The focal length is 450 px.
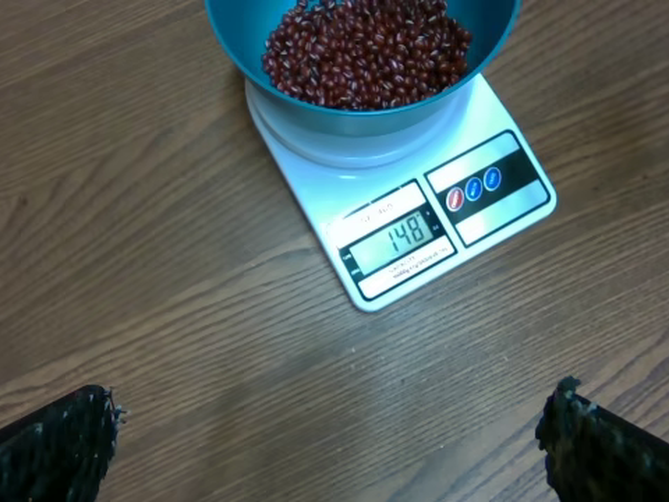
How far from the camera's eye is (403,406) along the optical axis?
11.26 inches

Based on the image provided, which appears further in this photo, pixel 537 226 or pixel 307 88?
pixel 537 226

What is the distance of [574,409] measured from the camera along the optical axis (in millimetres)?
87

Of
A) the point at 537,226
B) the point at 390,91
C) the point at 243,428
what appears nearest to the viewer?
the point at 390,91

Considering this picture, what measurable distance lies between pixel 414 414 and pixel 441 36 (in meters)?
0.23

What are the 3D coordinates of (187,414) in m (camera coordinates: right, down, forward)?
(-0.094, 0.105, 0.289)

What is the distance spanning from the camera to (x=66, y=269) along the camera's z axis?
0.31 m

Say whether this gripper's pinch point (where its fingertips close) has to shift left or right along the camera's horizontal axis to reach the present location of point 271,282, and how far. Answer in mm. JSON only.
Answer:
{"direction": "left", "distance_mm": 42}

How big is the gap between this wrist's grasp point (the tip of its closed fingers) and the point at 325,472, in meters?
0.21

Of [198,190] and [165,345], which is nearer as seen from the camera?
[165,345]

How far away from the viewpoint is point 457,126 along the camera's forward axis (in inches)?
11.82

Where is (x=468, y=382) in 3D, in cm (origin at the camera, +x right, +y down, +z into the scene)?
(8.6, 8.4, 28.8)

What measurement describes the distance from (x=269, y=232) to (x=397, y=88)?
126mm

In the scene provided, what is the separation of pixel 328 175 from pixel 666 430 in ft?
0.88

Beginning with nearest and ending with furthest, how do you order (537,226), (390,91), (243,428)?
(390,91) < (243,428) < (537,226)

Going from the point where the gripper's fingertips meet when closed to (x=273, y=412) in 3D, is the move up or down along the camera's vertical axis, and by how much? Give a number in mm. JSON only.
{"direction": "down", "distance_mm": 69}

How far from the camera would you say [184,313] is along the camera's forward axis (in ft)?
0.99

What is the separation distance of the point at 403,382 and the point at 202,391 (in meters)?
0.13

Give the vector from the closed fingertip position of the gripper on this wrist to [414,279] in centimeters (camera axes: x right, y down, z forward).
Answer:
(5.2, -1.6, 19.3)

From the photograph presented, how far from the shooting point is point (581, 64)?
1.095 ft

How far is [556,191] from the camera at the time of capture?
313 mm

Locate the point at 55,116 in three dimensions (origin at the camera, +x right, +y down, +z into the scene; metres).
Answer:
(-0.210, -0.101, 0.338)

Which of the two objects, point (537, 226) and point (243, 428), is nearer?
point (243, 428)

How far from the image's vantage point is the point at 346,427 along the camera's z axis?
28.5 centimetres

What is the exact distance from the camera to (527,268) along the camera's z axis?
0.992 feet

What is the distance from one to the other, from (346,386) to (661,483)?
235mm
